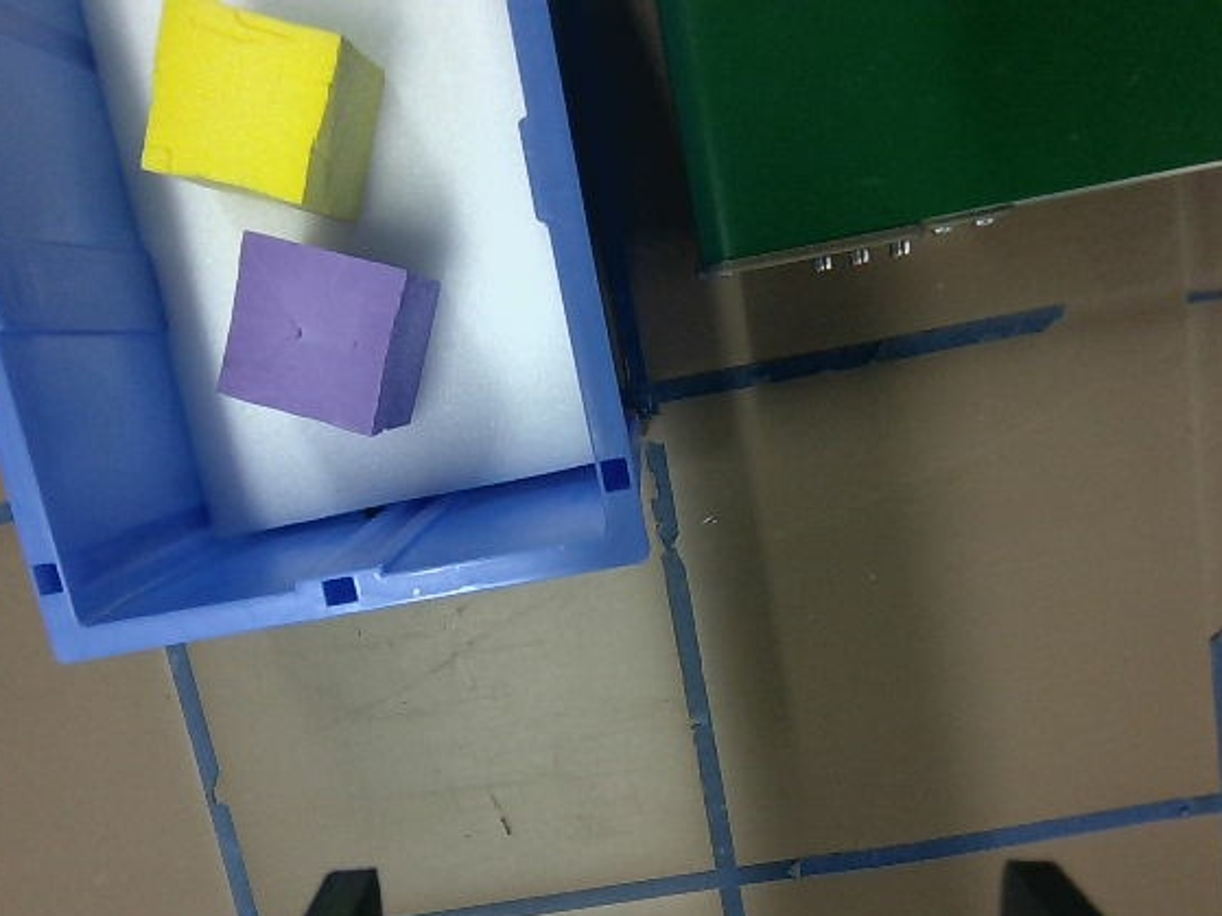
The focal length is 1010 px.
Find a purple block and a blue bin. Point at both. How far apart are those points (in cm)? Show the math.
Purple block: pixel (329, 329), depth ~ 35.6 cm
Blue bin: pixel (47, 267), depth ~ 34.7 cm
Difference in the image plane ~ 9.7 cm
Depth difference = 35.6 - 34.7 = 0.9 cm
Total distance = sqrt(difference in the image plane**2 + depth difference**2) = sqrt(9.7**2 + 0.9**2) = 9.7 cm
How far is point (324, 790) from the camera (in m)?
0.499
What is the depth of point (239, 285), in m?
0.356
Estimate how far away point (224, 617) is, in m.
0.336
